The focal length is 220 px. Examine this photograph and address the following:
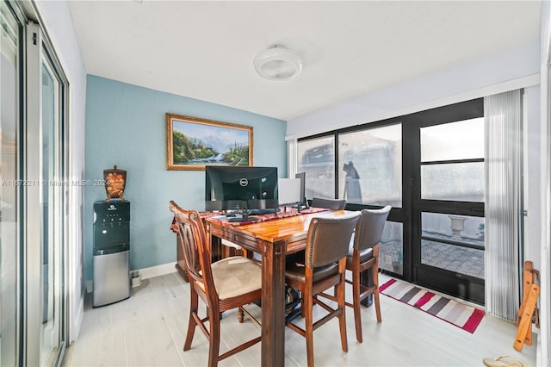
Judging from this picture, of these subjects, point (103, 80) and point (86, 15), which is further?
point (103, 80)

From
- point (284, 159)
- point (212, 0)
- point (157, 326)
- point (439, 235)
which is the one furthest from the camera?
point (284, 159)

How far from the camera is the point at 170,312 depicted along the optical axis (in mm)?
2160

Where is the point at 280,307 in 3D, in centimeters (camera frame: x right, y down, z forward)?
(3, 79, 140)

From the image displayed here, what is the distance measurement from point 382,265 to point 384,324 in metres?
1.23

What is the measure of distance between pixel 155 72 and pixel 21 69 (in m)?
1.66

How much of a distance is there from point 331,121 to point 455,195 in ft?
6.63

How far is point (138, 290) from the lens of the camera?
258 centimetres

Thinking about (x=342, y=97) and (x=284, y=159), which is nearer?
(x=342, y=97)

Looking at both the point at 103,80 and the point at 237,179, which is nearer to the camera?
the point at 237,179

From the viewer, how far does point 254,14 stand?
63.8 inches

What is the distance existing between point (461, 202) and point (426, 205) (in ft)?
1.07

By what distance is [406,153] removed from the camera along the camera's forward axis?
282 centimetres

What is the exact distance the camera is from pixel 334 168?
3.81 meters

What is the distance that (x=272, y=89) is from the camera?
299 centimetres

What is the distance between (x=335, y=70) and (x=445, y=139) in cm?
151

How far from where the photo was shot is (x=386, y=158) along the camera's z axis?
307 centimetres

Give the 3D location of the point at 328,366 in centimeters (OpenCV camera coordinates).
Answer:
(37, 127, 152)

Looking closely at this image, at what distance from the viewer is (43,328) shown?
1288mm

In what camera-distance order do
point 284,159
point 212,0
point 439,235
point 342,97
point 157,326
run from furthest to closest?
point 284,159 → point 342,97 → point 439,235 → point 157,326 → point 212,0

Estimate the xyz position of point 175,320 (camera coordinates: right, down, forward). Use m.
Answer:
(-0.93, 1.27, 2.03)

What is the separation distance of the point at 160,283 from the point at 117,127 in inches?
79.8

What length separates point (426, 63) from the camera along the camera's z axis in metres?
2.32
